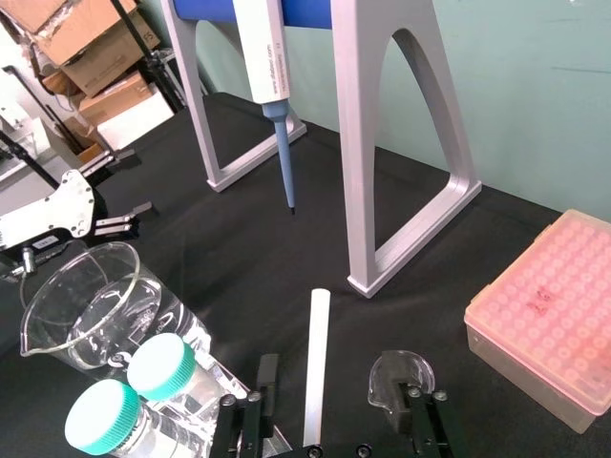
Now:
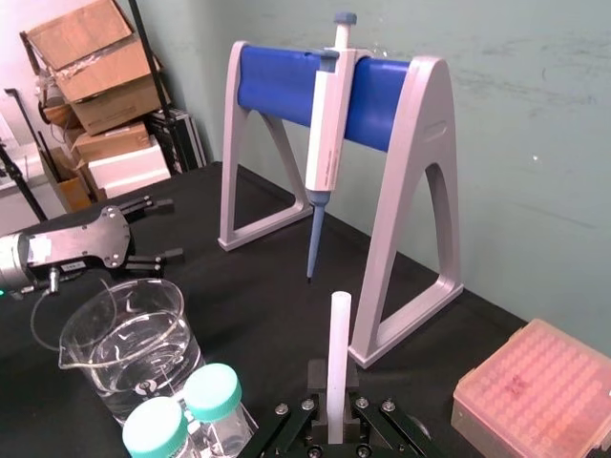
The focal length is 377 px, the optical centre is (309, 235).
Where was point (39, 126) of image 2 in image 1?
[46, 99]
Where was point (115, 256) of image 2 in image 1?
[82, 223]
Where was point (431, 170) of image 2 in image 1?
[404, 41]
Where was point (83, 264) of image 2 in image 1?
[55, 238]
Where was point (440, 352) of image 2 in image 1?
[456, 267]
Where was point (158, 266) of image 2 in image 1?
[128, 226]
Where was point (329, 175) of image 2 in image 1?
[277, 78]
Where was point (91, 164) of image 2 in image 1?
[100, 127]
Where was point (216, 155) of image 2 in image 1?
[218, 88]
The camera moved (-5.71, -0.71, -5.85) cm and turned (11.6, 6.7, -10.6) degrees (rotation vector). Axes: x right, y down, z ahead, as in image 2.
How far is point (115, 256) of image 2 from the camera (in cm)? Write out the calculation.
In image 1: (82, 223)
Lens distortion: small
Without the rotation = (82, 223) rotated by (-11.6, -6.7, 10.6) degrees = (16, 252)
Shift in x = 16 − 115 = -99 px
Pixels from centre = 16 − 309 = -293 px
Depth = (focal length × move right − pixels from centre × move ahead) ÷ shift = (377 × (-5.71) − (-293) × (-5.85)) ÷ (-99) = (-2152.67 − 1714.05) ÷ (-99) = -3866.72 ÷ (-99) = 39.1 cm
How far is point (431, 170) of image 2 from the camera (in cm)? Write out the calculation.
In image 1: (404, 41)
Lens distortion: small
Without the rotation = (404, 41) rotated by (-11.6, -6.7, 10.6) degrees = (377, 147)
Shift in x = 377 − 431 = -54 px
Pixels from centre = 377 − 309 = 68 px
Depth = (focal length × move right − pixels from centre × move ahead) ÷ shift = (377 × (-5.71) − 68 × (-5.85)) ÷ (-54) = (-2152.67 − (-397.8)) ÷ (-54) = -1754.87 ÷ (-54) = 32.5 cm
